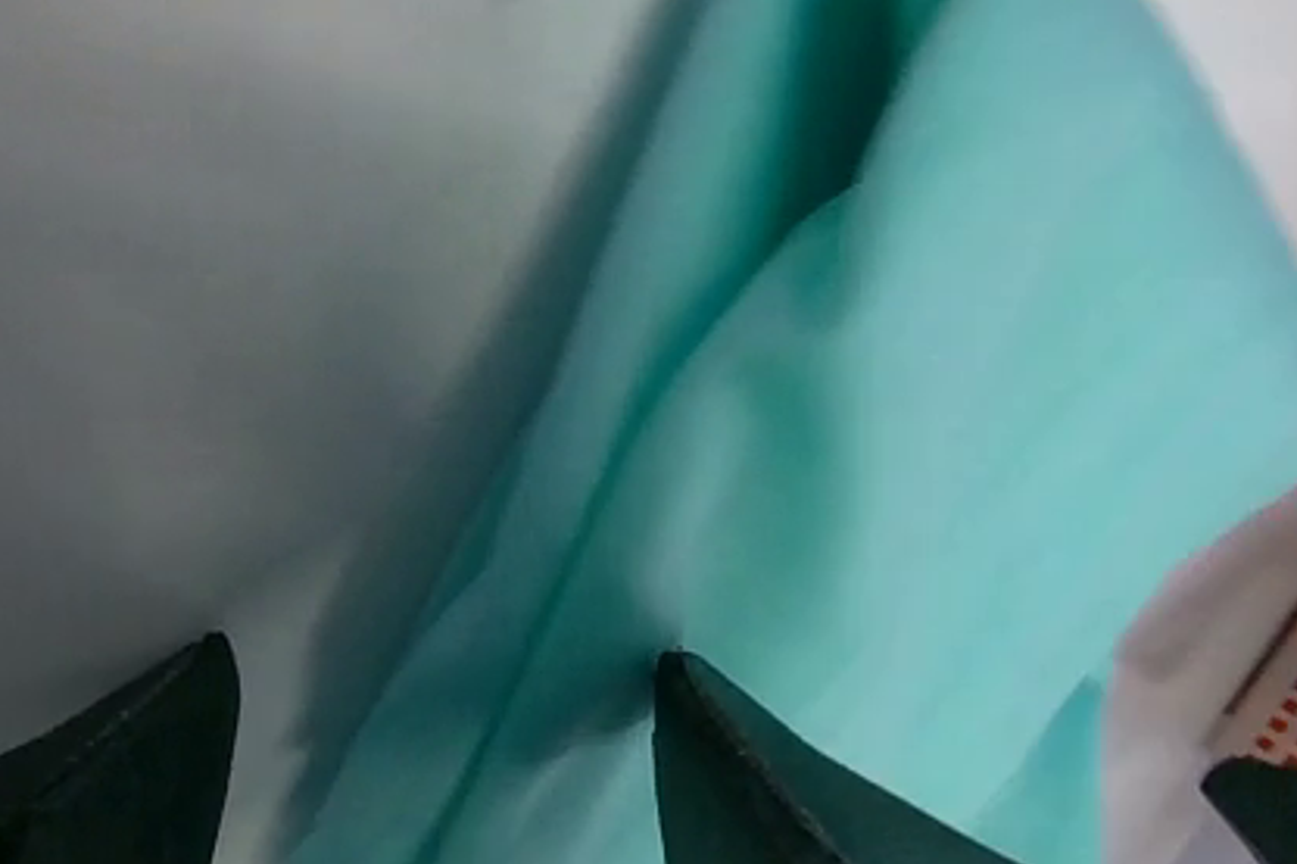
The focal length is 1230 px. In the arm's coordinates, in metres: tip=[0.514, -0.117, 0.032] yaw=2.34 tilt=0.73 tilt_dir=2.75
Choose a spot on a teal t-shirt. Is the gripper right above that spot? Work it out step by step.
Teal t-shirt: at (893, 460)
Spot straight below the gripper: (361, 609)
Gap right in the image ≈ 0.070 m
Gap up in the image ≈ 0.010 m
Image right, in the arm's axes = (cos(yaw), sin(yaw)) = (cos(2.34), sin(2.34)) = (-0.696, 0.718)
Image up, in the arm's axes = (-sin(yaw), cos(yaw)) = (-0.718, -0.696)
Move = gap right × image right + gap up × image up = 0.070 × (-0.696, 0.718) + 0.010 × (-0.718, -0.696) = (-0.056, 0.043) m
New position = tip + move = (0.514, -0.117) + (-0.056, 0.043) = (0.458, -0.074) m
Distance to move = √((-0.056)² + 0.043²) = 0.071 m
Lined up (within 0.02 m)? 0.071 ≥ 0.02, so no
